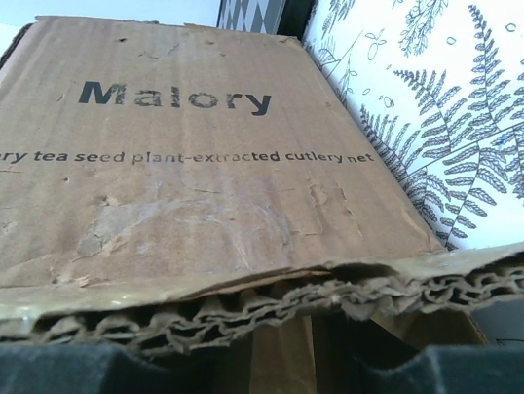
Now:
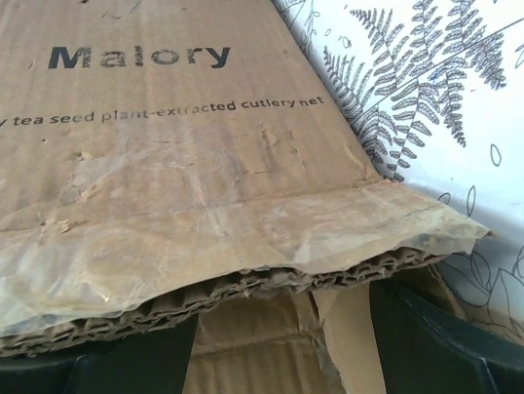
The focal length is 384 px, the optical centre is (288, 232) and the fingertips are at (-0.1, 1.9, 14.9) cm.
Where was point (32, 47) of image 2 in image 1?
[64, 79]
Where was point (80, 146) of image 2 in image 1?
[106, 189]
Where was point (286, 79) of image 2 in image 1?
[331, 133]
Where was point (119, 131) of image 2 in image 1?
[151, 175]
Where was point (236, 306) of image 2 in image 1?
[254, 378]
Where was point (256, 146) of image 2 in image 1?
[305, 204]
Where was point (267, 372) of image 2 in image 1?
out of view
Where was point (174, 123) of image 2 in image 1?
[213, 171]
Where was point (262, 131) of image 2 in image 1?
[310, 186]
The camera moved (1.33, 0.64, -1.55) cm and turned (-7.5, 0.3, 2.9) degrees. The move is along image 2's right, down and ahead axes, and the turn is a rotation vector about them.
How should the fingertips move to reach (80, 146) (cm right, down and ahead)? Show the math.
In image 1: (106, 189)
Lens distortion: small
Corrected for the turn = (106, 189) rotated by (7.5, -0.3, -2.9) degrees = (96, 147)
Shift in x = 96 - 80 = 16 px
Pixels from centre = 96 - 288 = -192 px
Depth = (focal length × move right - pixels from centre × move ahead) / shift = (384 × 1.33 - (-192) × (-1.55)) / 16 = (510.72 - 297.6) / 16 = 213.12 / 16 = 13.3 cm
Right of the camera = (x - centre x) × depth / focal length = (80 - 288) × 13.3 / 384 = -7.2 cm
Down from the camera = (y - centre y) × depth / focal length = (146 - 232) × 13.3 / 384 = -3.0 cm
From the fingertips = (right, down, depth) - fingertips = (-7.2, -3.0, 13.3) - (-0.1, 1.9, 14.9) = (-7.1, -4.9, -1.6) cm
Would closing now pinch that exact spot? no
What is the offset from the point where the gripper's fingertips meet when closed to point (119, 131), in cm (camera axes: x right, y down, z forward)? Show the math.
In image 1: (151, 175)
Lens distortion: too large to triangulate
Estimated depth ≈ 14.2 cm
Right of the camera = (x - centre x) × depth / focal length = (119 - 288) × 14.2 / 384 = -6.2 cm
Down from the camera = (y - centre y) × depth / focal length = (131 - 232) × 14.2 / 384 = -3.7 cm
From the fingertips = (right, down, depth) - fingertips = (-6.2, -3.7, 14.2) - (-0.1, 1.9, 14.9) = (-6.1, -5.6, -0.7) cm
Would closing now pinch that exact spot? no
